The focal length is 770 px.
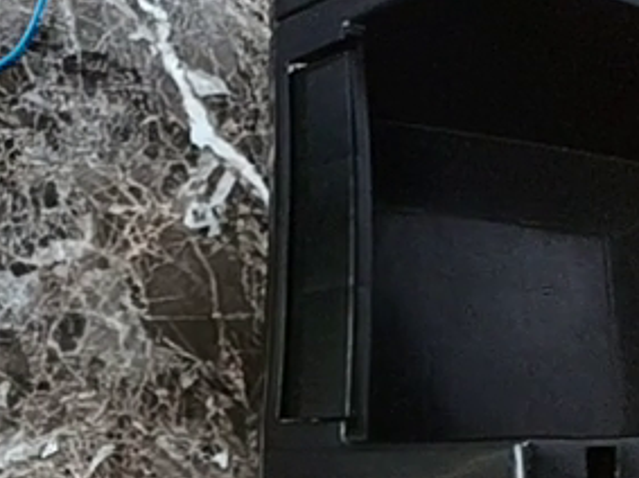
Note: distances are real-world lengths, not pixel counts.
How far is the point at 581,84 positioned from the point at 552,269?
57 millimetres

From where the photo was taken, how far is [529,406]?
0.216 meters

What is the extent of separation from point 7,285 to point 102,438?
49 millimetres

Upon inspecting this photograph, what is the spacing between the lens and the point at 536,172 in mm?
242

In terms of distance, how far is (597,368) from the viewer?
225 mm

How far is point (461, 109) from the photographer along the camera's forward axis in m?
0.226

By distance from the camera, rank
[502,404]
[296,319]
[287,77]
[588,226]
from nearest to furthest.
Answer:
[296,319]
[287,77]
[502,404]
[588,226]

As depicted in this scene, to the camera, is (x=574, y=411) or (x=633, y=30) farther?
(x=574, y=411)

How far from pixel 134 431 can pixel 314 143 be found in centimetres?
8.6

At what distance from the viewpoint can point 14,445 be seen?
18.1 centimetres

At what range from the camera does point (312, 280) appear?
17.5cm

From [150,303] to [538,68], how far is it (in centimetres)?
12.3

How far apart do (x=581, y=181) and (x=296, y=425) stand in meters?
0.136

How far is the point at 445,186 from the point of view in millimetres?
232

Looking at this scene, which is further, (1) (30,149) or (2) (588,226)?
(2) (588,226)

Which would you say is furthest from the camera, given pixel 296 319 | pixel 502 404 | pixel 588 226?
pixel 588 226

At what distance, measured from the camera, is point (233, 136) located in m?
0.224

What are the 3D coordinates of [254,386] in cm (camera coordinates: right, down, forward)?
(-1.7, 3.9, 20.1)

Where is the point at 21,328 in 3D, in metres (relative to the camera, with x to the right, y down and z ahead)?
(-0.078, 0.023, 0.191)

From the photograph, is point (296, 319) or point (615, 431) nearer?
point (296, 319)

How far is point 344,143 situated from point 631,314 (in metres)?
0.117

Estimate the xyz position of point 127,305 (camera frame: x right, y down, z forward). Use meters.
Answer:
(-0.051, 0.018, 0.200)

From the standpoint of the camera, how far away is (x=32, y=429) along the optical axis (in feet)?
0.601
